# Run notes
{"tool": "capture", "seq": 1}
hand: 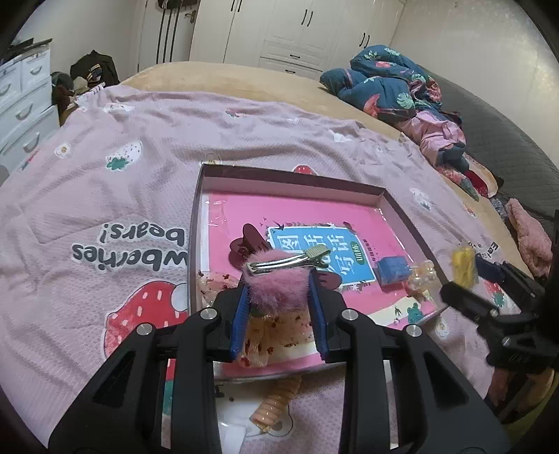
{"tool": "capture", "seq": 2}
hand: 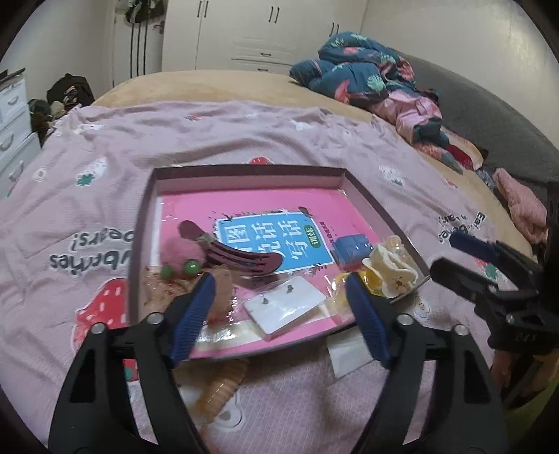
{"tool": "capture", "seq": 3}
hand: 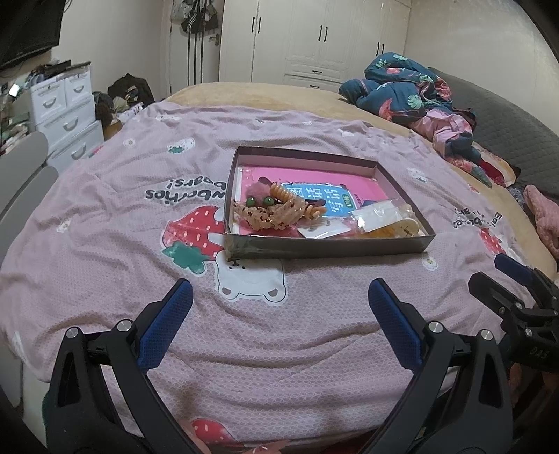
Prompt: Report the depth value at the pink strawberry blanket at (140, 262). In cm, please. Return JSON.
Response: {"estimate_cm": 21}

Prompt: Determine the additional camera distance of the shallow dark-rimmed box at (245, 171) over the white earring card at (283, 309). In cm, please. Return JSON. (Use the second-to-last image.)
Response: {"estimate_cm": 11}

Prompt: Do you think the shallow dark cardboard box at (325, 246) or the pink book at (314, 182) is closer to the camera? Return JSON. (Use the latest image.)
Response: {"estimate": "shallow dark cardboard box"}

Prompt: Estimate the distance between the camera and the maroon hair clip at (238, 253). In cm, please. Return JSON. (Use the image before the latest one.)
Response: {"estimate_cm": 20}

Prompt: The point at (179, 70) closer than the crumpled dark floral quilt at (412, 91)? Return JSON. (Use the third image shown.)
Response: {"estimate": false}

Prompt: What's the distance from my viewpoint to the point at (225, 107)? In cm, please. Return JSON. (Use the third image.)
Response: {"estimate_cm": 65}

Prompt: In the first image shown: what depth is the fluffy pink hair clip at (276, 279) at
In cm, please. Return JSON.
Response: {"estimate_cm": 11}

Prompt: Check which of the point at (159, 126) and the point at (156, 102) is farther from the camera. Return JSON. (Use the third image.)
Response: {"estimate": "point at (156, 102)"}

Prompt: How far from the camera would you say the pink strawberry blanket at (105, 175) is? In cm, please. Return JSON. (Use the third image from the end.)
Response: {"estimate_cm": 22}

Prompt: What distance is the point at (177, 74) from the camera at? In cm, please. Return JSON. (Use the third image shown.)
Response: {"estimate_cm": 241}

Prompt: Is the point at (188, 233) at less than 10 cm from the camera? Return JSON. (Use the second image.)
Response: {"estimate": false}

